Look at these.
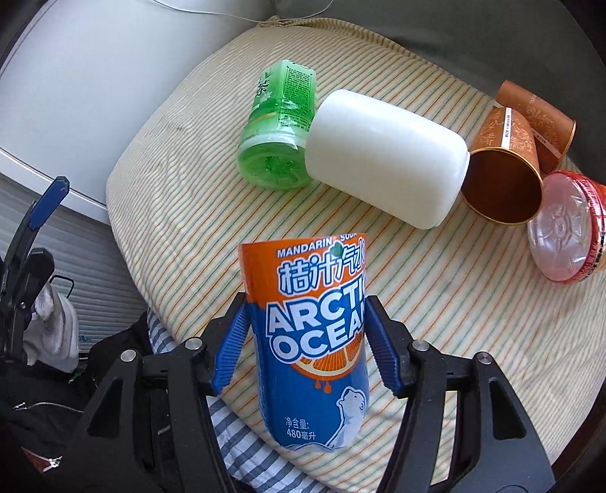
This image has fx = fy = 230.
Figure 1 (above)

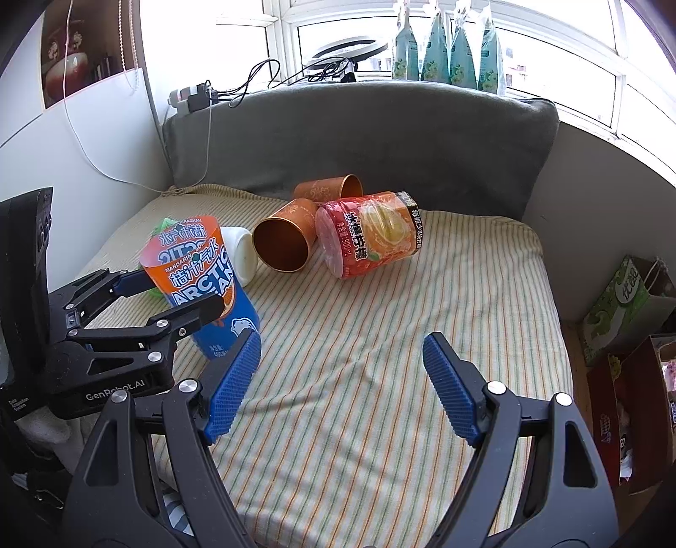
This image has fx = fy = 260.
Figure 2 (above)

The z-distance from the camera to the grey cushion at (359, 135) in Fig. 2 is 15 inches.
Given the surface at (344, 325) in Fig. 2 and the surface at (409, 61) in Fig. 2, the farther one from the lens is the surface at (409, 61) in Fig. 2.
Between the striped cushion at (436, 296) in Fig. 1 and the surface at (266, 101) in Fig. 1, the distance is 8 inches.
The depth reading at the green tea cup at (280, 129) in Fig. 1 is 6 inches.
